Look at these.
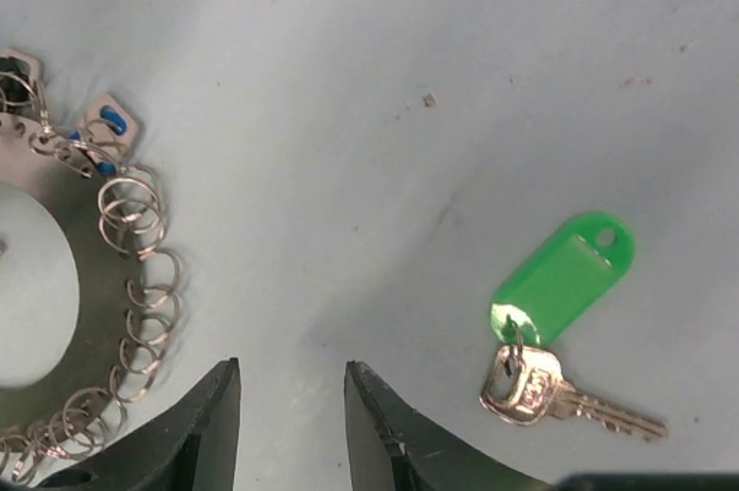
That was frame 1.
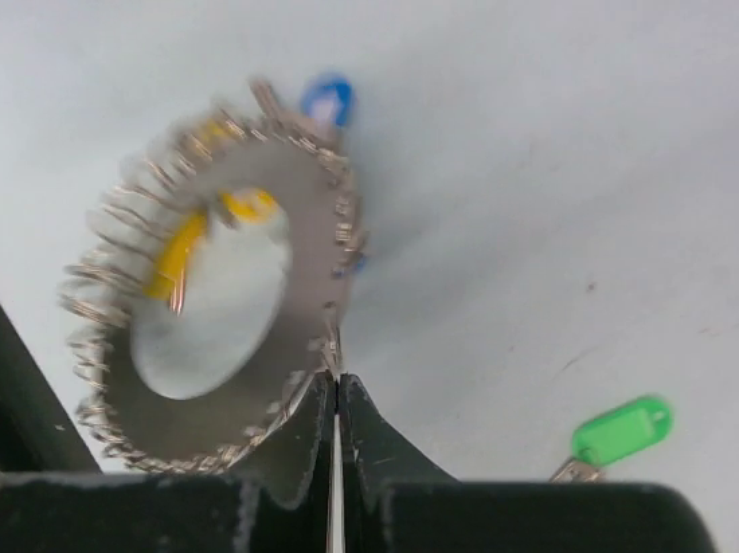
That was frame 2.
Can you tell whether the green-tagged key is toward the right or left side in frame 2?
Right.
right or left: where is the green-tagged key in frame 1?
Right.
